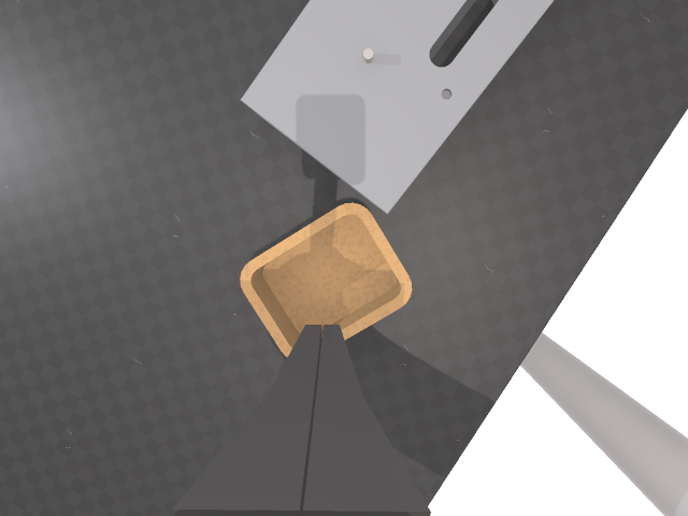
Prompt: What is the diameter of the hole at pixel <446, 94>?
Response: Around 6 millimetres

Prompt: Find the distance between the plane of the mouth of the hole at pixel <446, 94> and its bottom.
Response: Around 4 millimetres

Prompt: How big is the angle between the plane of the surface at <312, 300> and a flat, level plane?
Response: Around 0 degrees

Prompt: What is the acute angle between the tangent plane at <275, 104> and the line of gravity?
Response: Around 90 degrees

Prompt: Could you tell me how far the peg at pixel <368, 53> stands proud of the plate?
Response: Around 8 millimetres

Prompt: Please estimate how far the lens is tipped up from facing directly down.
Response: Around 7 degrees

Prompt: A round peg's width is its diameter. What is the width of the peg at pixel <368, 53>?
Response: Around 6 millimetres

